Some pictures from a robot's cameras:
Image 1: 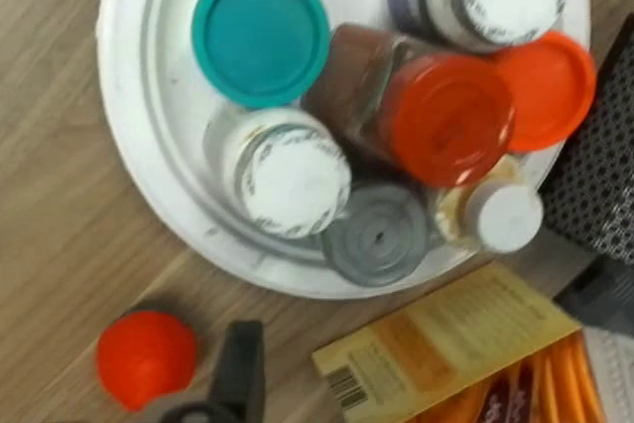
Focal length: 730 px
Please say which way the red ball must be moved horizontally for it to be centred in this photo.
right

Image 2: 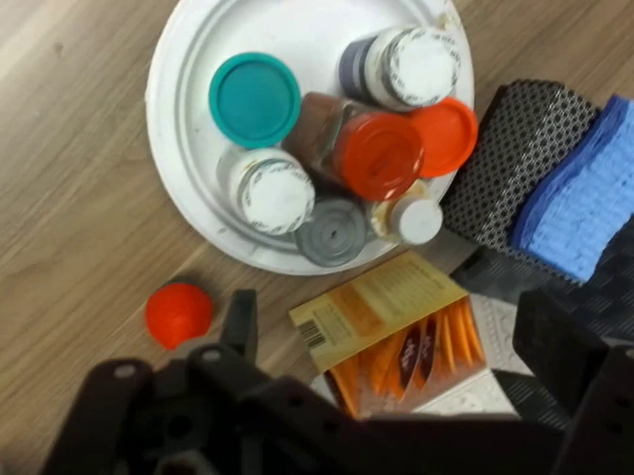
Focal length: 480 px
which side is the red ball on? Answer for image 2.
left

